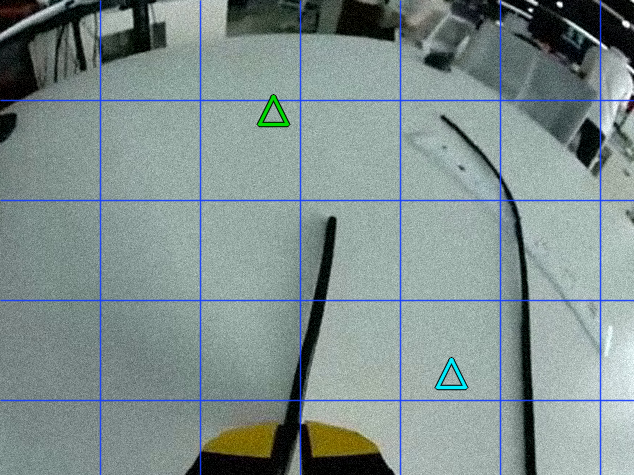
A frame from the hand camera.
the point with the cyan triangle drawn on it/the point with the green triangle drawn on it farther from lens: The point with the green triangle drawn on it.
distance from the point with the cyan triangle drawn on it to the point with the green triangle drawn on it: 0.281 meters.
